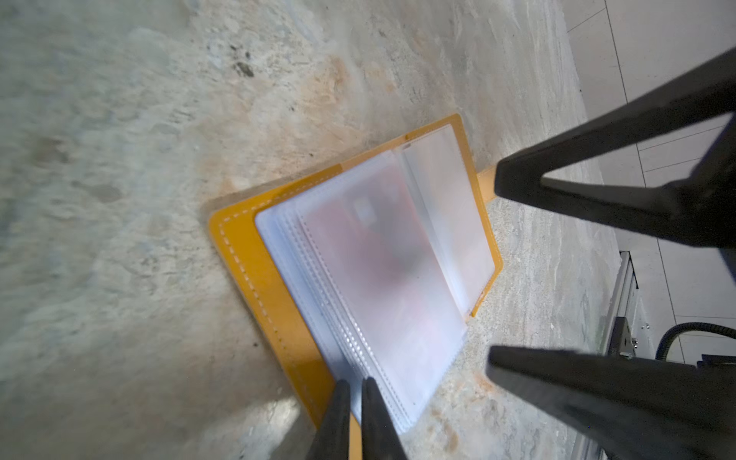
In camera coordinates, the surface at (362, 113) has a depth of 12.7 centimeters.
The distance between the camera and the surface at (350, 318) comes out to 9.2 centimeters.
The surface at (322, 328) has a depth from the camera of 9.1 centimeters.
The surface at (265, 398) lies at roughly 8.5 centimeters from the camera.
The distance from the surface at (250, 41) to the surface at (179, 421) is 12.1 centimeters.
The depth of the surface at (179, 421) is 7.1 centimeters.
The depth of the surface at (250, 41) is 9.7 centimeters.
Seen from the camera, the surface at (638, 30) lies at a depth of 43.0 centimeters.
